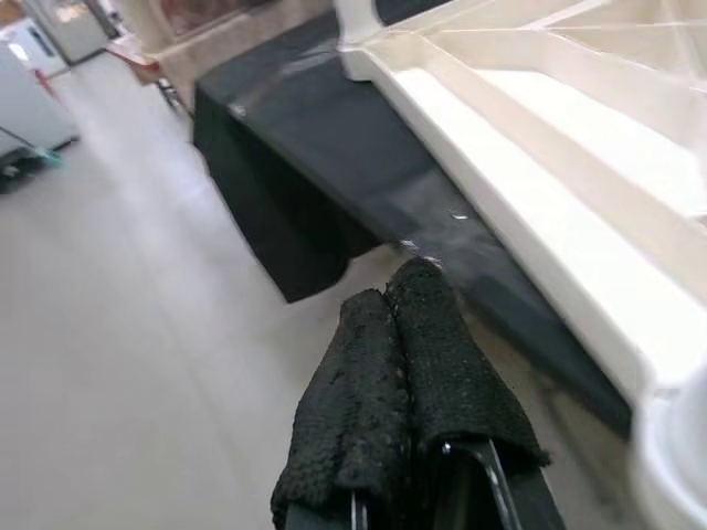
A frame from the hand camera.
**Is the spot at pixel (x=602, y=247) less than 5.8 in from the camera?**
no

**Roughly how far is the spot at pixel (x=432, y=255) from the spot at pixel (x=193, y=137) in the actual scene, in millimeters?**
657 mm

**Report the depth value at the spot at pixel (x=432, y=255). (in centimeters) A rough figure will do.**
26 cm

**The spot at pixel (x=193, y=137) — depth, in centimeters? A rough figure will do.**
78 cm

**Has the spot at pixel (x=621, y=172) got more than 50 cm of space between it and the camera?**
no

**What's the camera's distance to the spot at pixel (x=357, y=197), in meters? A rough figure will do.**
0.32 m

